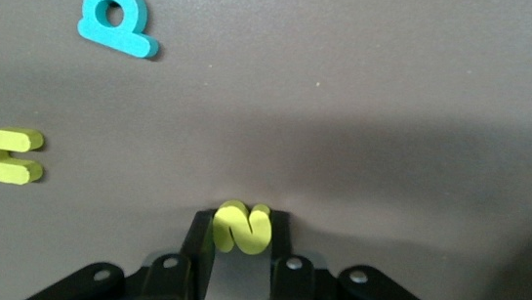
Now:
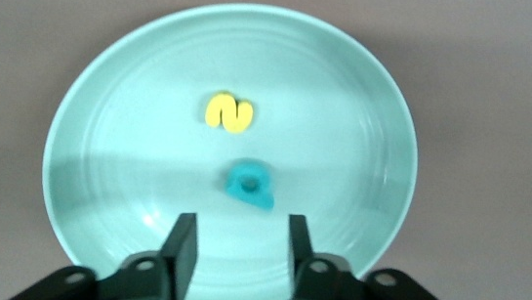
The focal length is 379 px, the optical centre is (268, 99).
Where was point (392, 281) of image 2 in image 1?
on the gripper
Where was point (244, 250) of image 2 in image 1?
out of view
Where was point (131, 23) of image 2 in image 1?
out of view
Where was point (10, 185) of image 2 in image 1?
out of view
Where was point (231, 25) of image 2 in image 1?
out of view
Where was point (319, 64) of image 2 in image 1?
out of view
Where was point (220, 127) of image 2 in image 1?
out of view
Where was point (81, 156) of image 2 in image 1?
out of view
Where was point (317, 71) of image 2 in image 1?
out of view
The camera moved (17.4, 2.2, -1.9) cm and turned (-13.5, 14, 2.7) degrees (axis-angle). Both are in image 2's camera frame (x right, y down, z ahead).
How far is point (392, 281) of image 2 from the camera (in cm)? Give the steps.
Match in image 1: it moves with the camera, so can't triangulate
Depth: about 10.6 cm
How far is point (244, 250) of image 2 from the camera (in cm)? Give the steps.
Match in image 1: out of view, so can't triangulate
Depth: about 24.1 cm
